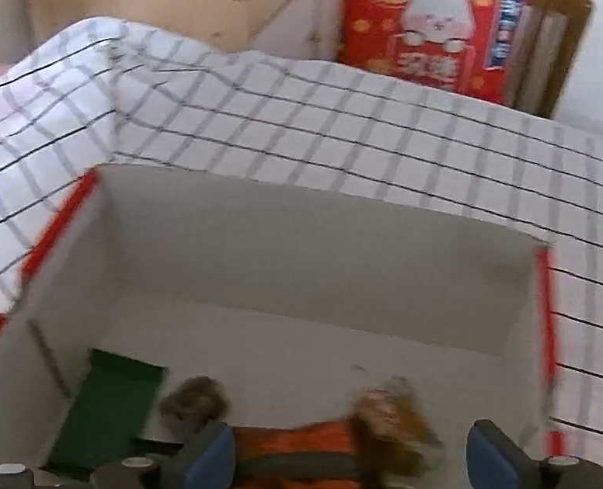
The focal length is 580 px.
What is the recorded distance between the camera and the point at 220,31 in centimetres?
66.2

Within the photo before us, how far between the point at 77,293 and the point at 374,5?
871 millimetres

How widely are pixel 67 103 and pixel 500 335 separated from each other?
1.464 ft

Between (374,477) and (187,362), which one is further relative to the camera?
(187,362)

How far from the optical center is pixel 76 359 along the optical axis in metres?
0.34

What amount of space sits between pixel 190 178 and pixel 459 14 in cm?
83.2

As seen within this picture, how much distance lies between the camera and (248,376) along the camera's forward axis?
0.36m

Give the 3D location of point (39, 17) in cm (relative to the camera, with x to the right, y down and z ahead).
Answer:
(-36.7, -31.9, 70.8)

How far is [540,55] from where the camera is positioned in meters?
1.06

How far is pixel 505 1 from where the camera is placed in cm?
97.7

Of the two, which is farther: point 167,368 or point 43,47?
point 43,47

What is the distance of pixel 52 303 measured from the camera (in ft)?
1.00

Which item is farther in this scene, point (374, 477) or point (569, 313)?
point (569, 313)

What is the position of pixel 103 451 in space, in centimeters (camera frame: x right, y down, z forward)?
(-11.5, 11.6, 30.5)

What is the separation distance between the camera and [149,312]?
0.39 m

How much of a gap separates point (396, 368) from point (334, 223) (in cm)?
10.6

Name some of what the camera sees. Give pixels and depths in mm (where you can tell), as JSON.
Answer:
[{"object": "clear yellowish packet", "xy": [393, 416]}, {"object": "white cardboard box", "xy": [325, 210], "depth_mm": 335}, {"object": "brown round snack", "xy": [195, 397], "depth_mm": 320}, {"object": "orange packet", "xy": [311, 483], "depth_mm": 263}, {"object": "green packet", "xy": [109, 412], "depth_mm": 326}]

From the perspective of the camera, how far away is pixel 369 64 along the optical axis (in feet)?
3.53
